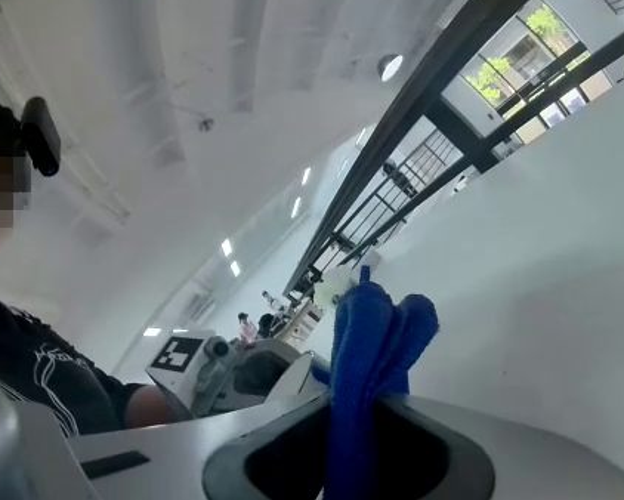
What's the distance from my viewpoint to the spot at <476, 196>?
34.7 centimetres
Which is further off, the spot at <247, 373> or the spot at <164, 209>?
the spot at <164, 209>
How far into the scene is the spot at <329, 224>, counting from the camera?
116.8 centimetres
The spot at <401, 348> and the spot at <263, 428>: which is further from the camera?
the spot at <401, 348>
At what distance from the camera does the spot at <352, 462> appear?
7.2 centimetres
